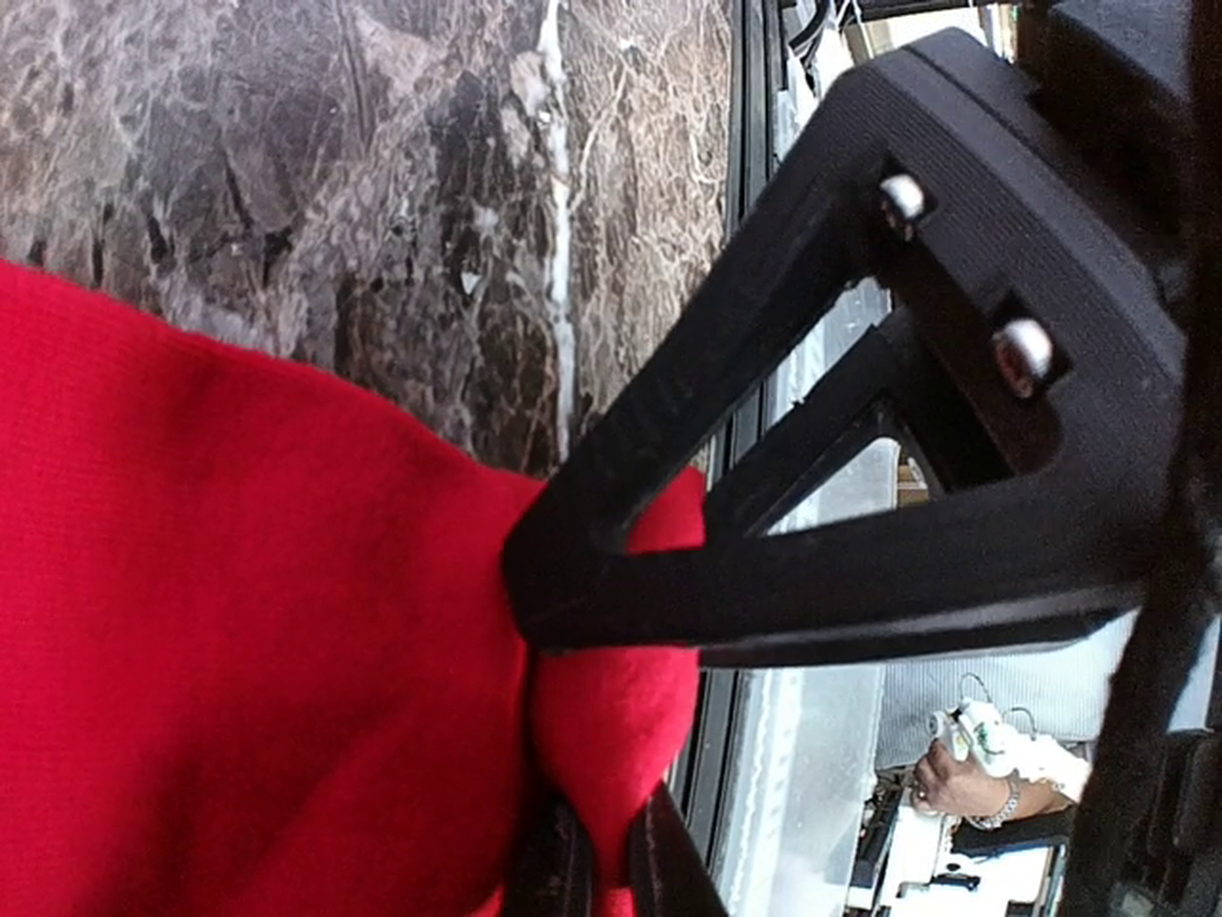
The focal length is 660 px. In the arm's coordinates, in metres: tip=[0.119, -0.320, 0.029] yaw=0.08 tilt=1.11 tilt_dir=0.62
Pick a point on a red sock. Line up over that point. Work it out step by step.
Red sock: at (251, 650)
Spot straight below the gripper: (514, 779)
Error right in the image: about -0.049 m
Error up in the image: about 0.031 m
Image right, in the arm's axes = (cos(yaw), sin(yaw)) = (cos(0.08), sin(0.08)) = (0.997, 0.080)
Image up, in the arm's axes = (-sin(yaw), cos(yaw)) = (-0.080, 0.997)
Move = error right * image right + error up * image up = -0.049 * (0.997, 0.080) + 0.031 * (-0.080, 0.997) = (-0.051, 0.027) m
New position = tip + move = (0.119, -0.320) + (-0.051, 0.027) = (0.068, -0.293) m
Length of the move = sqrt((-0.051)^2 + 0.027^2) = 0.058 m
Already lined up (within 0.02 m)? 0.058 >= 0.02, so no
